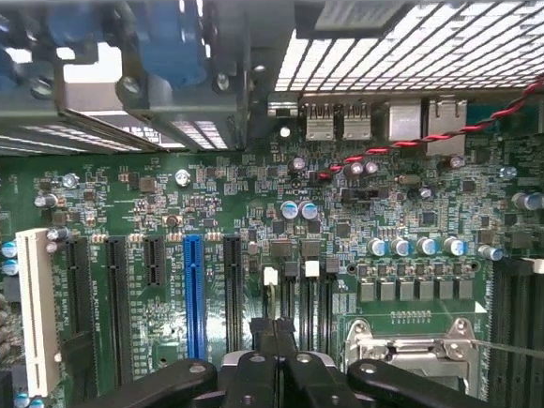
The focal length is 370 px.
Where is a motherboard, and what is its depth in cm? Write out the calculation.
Pixel: (154, 252)
Endpoints: (1, 298), (537, 252)
Size in the image = √((537 − 1)² + (298 − 252)²) = 538 px
True size ≈ 29.0 cm
Distance from the camera = focal length × true size ÷ size in the image = 370 × 29.0 ÷ 538 = 19.9 cm
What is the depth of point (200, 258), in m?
0.191
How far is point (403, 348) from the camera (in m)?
0.198
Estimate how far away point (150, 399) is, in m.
0.085
